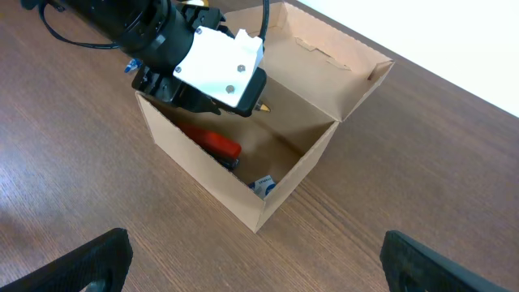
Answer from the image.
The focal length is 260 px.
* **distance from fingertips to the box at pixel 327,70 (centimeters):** 33
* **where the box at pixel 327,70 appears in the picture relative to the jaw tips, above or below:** above
